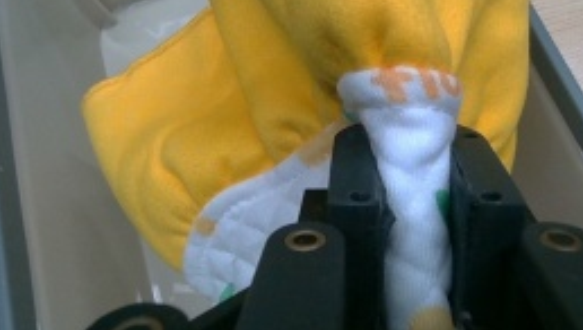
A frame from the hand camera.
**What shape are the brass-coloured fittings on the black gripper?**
Round, like rings

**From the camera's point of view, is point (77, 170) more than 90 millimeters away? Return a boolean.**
true

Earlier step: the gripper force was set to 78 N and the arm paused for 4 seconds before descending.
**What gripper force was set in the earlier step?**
The gripper force was set to 78 N.

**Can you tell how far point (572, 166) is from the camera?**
Somewhere near 159 millimeters.

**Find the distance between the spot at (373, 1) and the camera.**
78 millimeters.

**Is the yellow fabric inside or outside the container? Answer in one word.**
Inside

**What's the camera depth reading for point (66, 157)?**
218 millimeters.

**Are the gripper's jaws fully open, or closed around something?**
Closed around fabric

